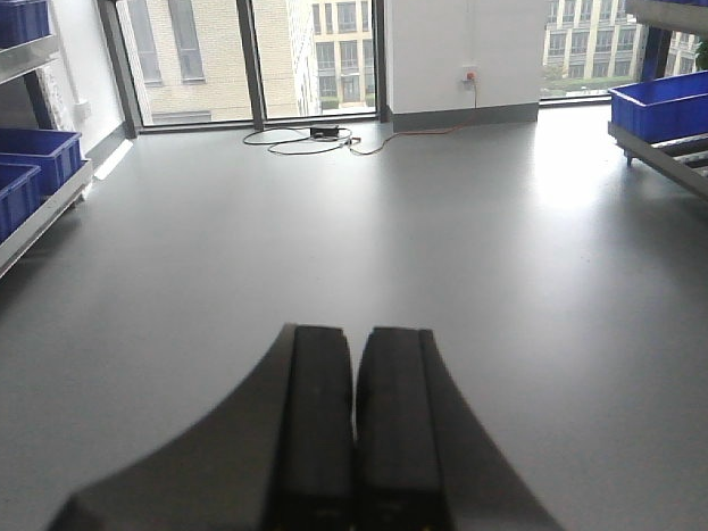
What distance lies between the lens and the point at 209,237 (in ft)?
7.301

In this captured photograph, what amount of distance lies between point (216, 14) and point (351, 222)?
1945mm

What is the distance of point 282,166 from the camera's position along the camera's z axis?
290.7 cm

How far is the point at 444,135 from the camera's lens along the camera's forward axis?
3.196 meters

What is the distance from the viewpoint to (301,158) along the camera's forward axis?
3000mm

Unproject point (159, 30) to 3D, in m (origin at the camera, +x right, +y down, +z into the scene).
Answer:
(-1.209, -1.466, 3.426)

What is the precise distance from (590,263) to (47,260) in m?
1.962

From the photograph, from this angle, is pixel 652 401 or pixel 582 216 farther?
pixel 582 216

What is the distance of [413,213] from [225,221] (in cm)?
78.8

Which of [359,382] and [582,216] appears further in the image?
[582,216]

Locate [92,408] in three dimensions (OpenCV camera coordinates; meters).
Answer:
(-0.657, 0.360, 1.421)

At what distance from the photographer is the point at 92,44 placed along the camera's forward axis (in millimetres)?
3172

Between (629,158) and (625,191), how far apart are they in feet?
1.351

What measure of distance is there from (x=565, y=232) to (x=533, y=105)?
151.1cm

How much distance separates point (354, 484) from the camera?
0.092 metres

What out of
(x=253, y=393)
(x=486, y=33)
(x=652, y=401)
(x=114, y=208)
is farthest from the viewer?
(x=486, y=33)

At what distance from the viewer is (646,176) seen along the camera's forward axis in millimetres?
2501

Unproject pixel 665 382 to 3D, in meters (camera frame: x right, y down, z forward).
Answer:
(0.745, 0.279, 1.384)

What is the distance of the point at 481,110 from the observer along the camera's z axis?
10.851 feet

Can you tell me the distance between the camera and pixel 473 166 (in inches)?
107.78

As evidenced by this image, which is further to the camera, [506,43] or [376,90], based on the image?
[376,90]

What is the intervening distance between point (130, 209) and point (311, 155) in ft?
3.318

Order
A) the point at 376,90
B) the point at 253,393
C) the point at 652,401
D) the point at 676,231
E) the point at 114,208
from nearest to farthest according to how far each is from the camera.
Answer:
the point at 253,393 → the point at 652,401 → the point at 676,231 → the point at 114,208 → the point at 376,90
